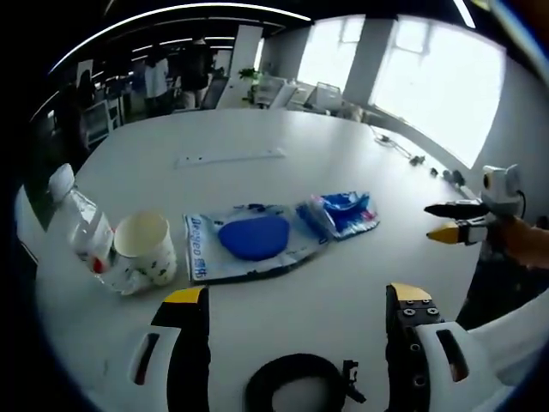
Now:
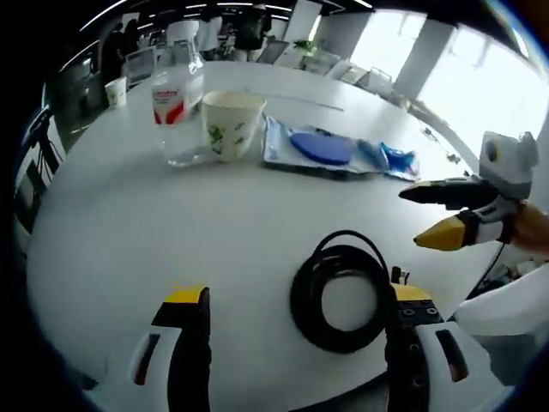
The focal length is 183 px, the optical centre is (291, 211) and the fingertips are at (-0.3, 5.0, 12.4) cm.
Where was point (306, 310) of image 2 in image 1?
out of view
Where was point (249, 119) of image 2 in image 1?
[159, 256]
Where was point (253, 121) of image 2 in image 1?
[164, 255]
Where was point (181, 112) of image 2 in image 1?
[101, 264]
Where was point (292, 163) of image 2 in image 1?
[220, 275]
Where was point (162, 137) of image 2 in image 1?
[99, 277]
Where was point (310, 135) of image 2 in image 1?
[240, 221]
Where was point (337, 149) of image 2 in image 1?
[272, 233]
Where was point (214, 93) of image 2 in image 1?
[125, 226]
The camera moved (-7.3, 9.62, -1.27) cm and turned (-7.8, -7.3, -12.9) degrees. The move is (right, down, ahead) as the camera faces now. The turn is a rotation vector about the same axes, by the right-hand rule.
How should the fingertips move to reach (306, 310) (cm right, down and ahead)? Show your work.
Match in image 1: out of view, so can't triangulate
Depth ~ 13.7 cm
Right of the camera ~ 1.2 cm
Down from the camera ~ 8.3 cm
Offset = (right, down, depth) - fingertips = (1.2, 8.3, 13.7) - (-0.3, 5.0, 12.4) = (1.5, 3.3, 1.3) cm
Between the fingers? no
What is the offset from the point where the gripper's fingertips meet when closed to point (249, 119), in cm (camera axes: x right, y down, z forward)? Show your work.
Match in image 1: (159, 256)
Lens distortion: too large to triangulate
Depth ~ 17.8 cm
Right of the camera ~ -4.7 cm
Down from the camera ~ -10.1 cm
Offset = (right, down, depth) - fingertips = (-4.7, -10.1, 17.8) - (-0.3, 5.0, 12.4) = (-4.4, -15.1, 5.4) cm
Between the fingers? no
